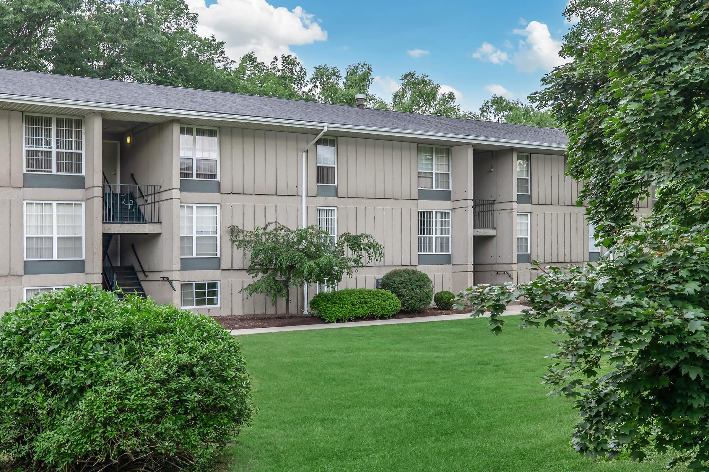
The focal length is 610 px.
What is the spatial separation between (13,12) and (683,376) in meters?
34.6

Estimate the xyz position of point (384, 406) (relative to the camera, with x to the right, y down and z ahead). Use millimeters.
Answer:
(390, 2195, 7926)

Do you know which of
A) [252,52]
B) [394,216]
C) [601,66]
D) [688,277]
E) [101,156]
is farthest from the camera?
[252,52]

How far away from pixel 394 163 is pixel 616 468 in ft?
53.7

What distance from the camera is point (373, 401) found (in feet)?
26.7

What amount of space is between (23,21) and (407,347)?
94.4ft

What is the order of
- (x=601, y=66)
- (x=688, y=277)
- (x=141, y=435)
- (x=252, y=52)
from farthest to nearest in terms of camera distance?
(x=252, y=52)
(x=601, y=66)
(x=141, y=435)
(x=688, y=277)

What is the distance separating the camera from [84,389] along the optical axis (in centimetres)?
515

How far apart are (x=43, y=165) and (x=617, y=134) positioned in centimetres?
1562

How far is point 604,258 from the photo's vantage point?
12.8 feet

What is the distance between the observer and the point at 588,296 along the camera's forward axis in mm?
3703

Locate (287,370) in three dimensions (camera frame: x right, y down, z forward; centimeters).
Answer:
(-115, 230, 1052)

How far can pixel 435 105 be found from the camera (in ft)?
147

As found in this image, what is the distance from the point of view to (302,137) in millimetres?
19625

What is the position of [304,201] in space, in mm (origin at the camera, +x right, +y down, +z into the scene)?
(-1590, -1086, 19406)

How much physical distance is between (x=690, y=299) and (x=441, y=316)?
52.3 feet

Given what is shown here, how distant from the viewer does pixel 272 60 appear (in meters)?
44.8

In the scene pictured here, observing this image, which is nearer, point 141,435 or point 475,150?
point 141,435

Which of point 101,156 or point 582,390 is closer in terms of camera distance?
point 582,390

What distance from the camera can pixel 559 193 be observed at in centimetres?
2466

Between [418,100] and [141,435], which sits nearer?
[141,435]

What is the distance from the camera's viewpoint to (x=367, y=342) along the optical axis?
44.9 feet

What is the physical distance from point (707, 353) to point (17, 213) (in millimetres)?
16890
